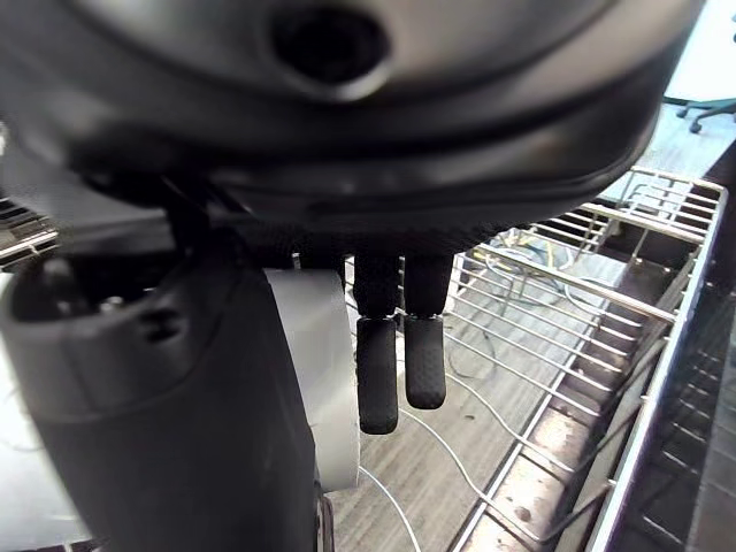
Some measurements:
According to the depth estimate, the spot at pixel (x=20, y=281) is five centimetres from the camera.
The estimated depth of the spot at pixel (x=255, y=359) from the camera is six centimetres.
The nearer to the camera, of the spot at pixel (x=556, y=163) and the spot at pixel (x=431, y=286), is the spot at pixel (x=556, y=163).
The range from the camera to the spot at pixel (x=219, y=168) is five centimetres.
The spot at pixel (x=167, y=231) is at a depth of five centimetres.
